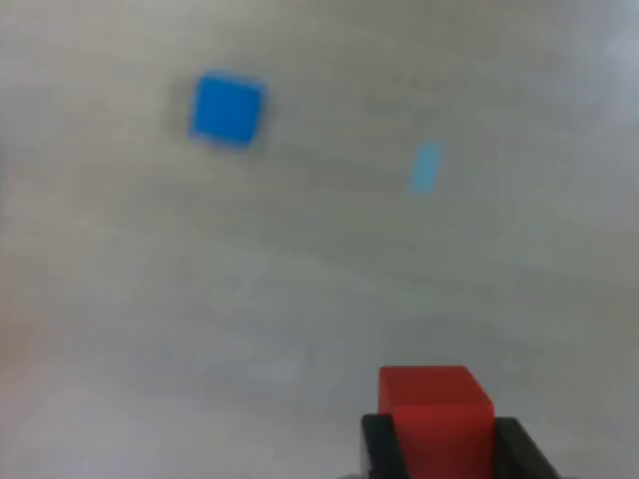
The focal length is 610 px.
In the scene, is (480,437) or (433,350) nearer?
(480,437)

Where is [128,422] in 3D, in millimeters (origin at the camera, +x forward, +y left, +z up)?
(356, 110, -105)

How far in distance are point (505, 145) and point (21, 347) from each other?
27.5 cm

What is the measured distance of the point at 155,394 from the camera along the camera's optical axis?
347 mm

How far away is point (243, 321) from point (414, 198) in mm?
113

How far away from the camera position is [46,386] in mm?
347

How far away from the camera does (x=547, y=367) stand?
1.092 feet

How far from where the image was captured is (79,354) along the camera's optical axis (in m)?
0.338

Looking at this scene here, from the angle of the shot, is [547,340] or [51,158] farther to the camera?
[547,340]

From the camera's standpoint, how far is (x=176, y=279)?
0.319m

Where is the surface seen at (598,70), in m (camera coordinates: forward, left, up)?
(0.272, -0.124, 0.076)

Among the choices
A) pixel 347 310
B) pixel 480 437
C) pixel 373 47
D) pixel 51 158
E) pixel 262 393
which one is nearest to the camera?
pixel 480 437

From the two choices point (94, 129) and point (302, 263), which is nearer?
point (94, 129)

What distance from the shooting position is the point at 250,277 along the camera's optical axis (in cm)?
31.7

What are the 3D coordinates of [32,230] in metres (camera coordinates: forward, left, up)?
(0.310, 0.144, 0.006)

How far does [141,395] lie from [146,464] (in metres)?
0.050

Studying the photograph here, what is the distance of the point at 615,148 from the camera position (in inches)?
11.25

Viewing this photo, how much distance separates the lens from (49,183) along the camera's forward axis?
0.984 feet

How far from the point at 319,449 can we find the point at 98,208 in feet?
0.607

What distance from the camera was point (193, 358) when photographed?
1.107 ft

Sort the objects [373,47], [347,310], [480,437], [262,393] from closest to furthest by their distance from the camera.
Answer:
1. [480,437]
2. [373,47]
3. [347,310]
4. [262,393]

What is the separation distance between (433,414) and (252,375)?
0.211m

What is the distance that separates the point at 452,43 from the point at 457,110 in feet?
0.097
